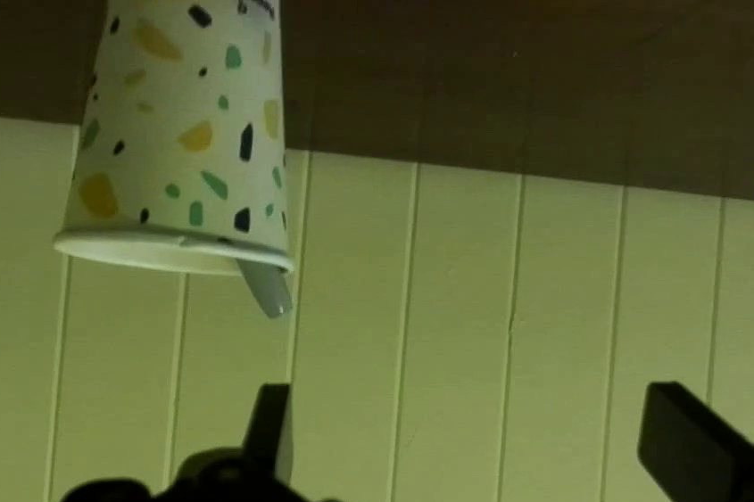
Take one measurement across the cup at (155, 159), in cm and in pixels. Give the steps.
Physical size: about 7.1 cm
Opposite edges: (75, 159), (285, 159)
Apparent size = 285 - 75 = 210 px
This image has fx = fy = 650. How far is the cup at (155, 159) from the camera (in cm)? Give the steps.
Depth = focal length * physical size / apparent size = 650 * 7.1 / 210 = 22.0 cm
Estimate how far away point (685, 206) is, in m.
0.510
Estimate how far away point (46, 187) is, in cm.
46.2
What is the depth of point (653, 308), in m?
0.508
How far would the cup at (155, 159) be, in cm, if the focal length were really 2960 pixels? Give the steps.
Depth = focal length * physical size / apparent size = 2960 * 7.1 / 210 = 100.1 cm
